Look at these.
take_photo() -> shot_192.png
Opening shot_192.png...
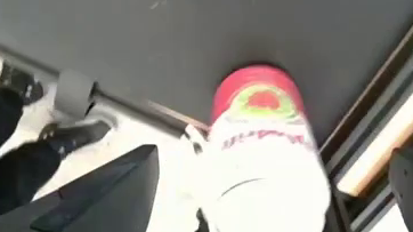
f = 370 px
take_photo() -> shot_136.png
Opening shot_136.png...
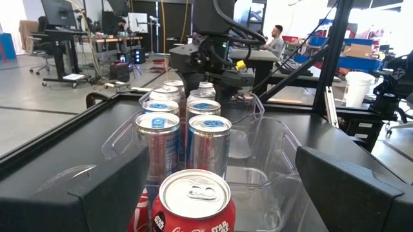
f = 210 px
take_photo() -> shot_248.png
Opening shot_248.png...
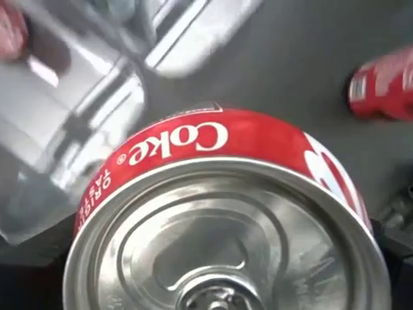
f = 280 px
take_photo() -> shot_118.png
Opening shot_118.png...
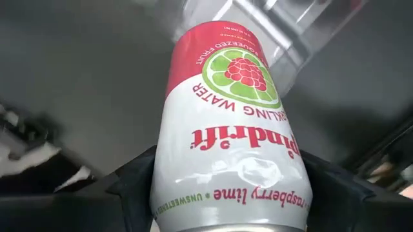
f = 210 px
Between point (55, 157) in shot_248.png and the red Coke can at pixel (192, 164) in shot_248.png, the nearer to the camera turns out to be the red Coke can at pixel (192, 164) in shot_248.png.
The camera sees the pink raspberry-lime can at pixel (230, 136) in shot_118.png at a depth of 7 centimetres.
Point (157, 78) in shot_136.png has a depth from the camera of 464 centimetres.
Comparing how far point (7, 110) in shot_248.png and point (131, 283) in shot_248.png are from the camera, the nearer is point (131, 283) in shot_248.png.
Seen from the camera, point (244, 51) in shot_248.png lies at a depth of 30 centimetres.
